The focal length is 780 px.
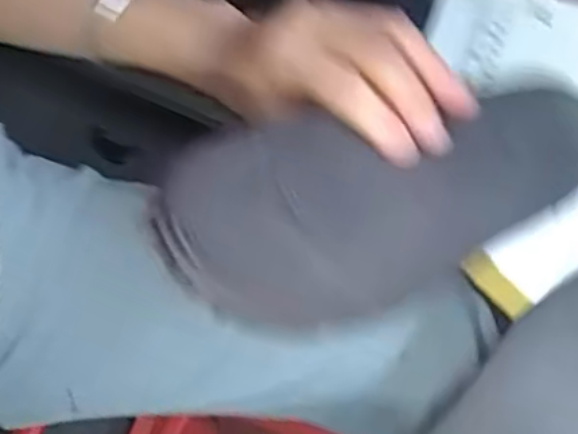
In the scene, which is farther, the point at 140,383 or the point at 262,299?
the point at 140,383

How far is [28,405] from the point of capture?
1.829 feet

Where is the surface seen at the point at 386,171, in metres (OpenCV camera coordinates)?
(0.047, -0.022, 0.374)

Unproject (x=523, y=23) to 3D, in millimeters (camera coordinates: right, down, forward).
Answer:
(162, -134, 536)

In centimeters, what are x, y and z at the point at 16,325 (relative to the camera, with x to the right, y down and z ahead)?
(-18.9, 7.5, 54.0)

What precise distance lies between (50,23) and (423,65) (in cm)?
22.3

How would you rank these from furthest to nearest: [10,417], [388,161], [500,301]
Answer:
[10,417], [500,301], [388,161]

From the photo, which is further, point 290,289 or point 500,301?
point 500,301

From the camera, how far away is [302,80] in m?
0.370

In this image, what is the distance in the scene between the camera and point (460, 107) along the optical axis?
1.262 ft

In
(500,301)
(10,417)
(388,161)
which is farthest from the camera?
(10,417)

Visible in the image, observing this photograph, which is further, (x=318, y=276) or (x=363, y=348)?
(x=363, y=348)

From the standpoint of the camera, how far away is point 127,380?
1.864ft

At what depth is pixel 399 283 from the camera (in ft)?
1.193

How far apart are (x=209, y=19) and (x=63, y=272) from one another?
22.2 centimetres

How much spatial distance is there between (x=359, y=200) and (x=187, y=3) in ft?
0.543

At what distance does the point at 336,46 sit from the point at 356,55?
11 mm

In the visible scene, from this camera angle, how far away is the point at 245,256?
33.9 cm

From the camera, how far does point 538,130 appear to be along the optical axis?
1.354ft

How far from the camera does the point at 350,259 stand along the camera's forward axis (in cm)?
35.8

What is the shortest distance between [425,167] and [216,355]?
0.260m

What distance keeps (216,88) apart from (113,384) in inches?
10.01

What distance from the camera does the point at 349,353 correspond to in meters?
0.575
